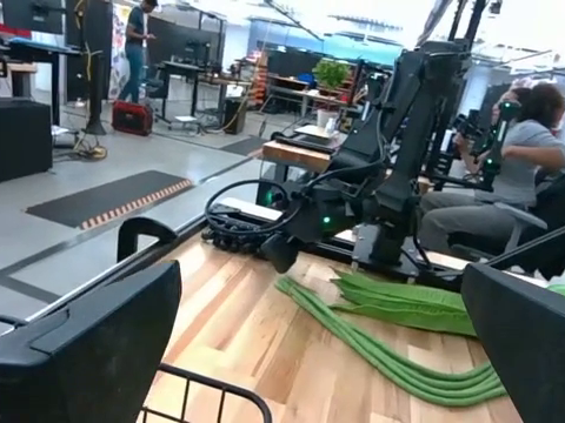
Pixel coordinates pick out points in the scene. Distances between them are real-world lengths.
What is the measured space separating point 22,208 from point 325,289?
107.04 inches

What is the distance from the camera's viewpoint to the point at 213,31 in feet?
16.834

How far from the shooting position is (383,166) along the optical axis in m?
0.552

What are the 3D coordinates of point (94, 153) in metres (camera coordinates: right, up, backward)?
(-1.860, 0.578, -3.838)

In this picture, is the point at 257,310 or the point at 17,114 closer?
the point at 257,310

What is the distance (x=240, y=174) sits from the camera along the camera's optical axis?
412.6 centimetres

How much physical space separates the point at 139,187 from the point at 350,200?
10.177 feet

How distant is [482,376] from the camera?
470 mm

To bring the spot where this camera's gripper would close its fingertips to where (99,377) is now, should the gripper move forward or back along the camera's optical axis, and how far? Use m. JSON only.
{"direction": "back", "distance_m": 0.039}

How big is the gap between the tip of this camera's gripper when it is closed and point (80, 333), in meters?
0.065

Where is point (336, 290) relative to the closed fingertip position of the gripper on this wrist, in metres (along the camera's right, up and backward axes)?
(0.075, -0.111, -0.517)

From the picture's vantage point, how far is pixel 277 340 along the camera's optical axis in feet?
1.599

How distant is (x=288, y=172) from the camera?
210.3cm

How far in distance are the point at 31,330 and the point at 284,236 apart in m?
0.516

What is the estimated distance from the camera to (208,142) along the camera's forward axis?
5216 mm

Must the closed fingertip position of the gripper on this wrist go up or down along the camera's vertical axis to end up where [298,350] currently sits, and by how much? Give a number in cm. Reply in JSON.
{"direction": "down", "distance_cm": 15.5}

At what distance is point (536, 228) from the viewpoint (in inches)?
67.17

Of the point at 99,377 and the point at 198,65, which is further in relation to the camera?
the point at 198,65

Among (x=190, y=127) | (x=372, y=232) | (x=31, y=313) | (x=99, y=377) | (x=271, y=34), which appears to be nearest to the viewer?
(x=99, y=377)

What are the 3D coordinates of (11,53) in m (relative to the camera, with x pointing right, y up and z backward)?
(-2.403, 1.404, -3.440)

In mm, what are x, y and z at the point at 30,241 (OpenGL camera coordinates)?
(-1477, -176, -2265)

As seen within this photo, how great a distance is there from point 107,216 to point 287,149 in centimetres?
163.5

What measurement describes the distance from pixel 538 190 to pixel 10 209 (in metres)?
3.212

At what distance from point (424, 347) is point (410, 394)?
0.103 meters

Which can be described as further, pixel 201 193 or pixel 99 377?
pixel 201 193

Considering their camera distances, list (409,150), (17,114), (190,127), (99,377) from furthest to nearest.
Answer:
(190,127)
(17,114)
(409,150)
(99,377)

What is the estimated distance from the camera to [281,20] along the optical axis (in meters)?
4.952
